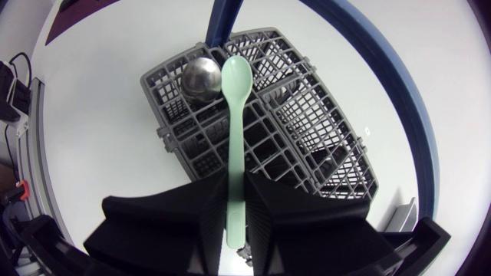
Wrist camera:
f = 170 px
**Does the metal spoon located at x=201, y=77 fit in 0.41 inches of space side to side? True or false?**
False

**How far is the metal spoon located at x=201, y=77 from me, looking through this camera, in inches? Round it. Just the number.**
4

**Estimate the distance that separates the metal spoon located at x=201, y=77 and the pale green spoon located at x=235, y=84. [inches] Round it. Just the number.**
1

